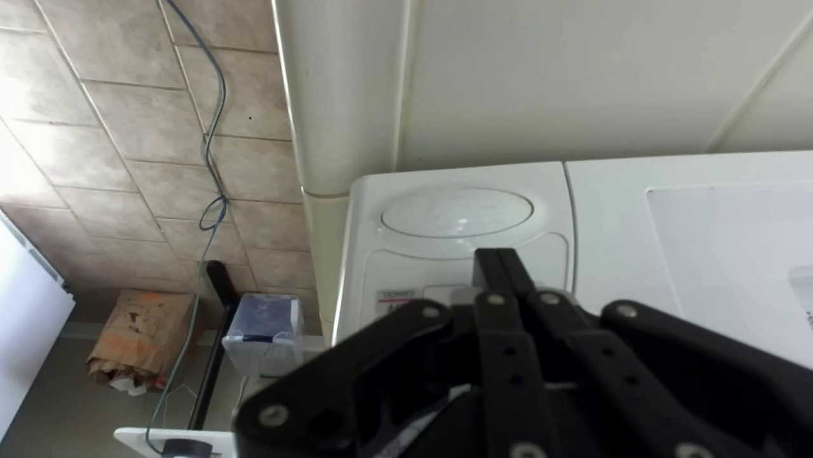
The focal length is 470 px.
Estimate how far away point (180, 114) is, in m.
1.39
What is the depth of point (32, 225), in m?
1.86
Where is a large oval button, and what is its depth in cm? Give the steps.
Pixel: (457, 213)
Edges: (380, 213), (533, 213)
Size in pixels = 533 - 380 = 153 px
Actual size ~ 6.5 cm
Depth = focal length * actual size / size in pixels = 470 * 6.5 / 153 = 20.0 cm
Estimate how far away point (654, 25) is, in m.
0.18
